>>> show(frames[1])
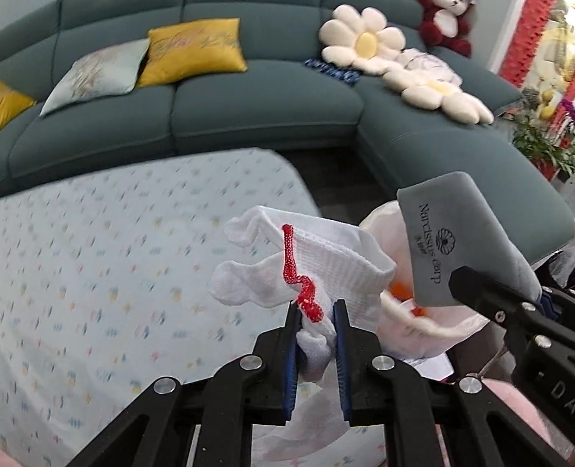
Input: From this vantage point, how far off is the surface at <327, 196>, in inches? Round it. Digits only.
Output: 46
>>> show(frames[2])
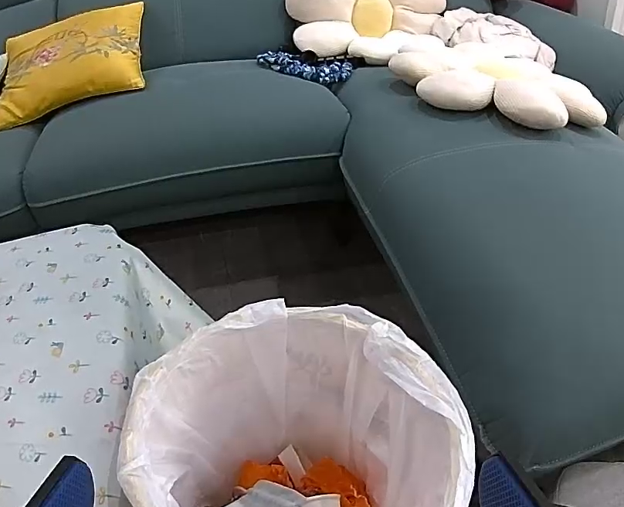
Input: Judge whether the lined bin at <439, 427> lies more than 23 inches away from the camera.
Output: no
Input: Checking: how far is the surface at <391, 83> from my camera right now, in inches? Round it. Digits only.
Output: 43
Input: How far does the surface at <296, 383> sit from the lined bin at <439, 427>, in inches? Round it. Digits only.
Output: 7
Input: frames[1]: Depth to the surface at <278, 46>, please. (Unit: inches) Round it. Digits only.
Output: 46
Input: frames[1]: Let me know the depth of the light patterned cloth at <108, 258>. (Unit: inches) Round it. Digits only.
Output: 15
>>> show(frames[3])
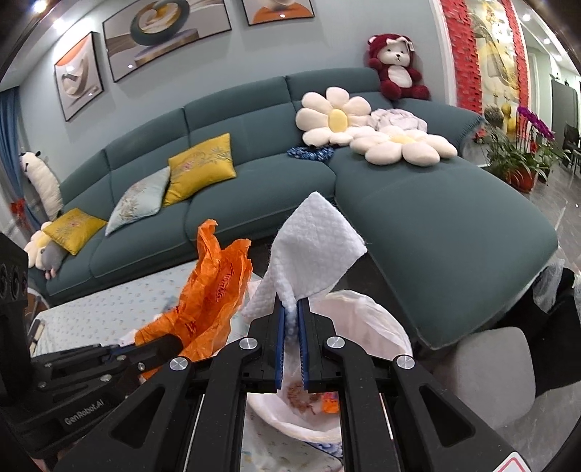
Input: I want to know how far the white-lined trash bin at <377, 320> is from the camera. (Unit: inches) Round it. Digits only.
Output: 13
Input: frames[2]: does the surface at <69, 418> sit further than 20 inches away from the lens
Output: no
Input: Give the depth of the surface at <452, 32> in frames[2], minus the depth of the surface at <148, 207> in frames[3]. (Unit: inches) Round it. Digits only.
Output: 13
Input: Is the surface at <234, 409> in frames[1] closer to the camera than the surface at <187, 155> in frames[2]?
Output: yes
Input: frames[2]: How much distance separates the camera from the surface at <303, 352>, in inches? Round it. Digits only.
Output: 17
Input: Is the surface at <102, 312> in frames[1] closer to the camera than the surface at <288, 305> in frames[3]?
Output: no
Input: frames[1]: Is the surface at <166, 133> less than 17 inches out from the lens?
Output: no
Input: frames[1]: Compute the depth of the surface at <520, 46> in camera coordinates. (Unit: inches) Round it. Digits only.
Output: 42
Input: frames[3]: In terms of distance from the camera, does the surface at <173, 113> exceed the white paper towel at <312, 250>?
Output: yes
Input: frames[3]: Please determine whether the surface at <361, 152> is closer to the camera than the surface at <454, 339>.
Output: no
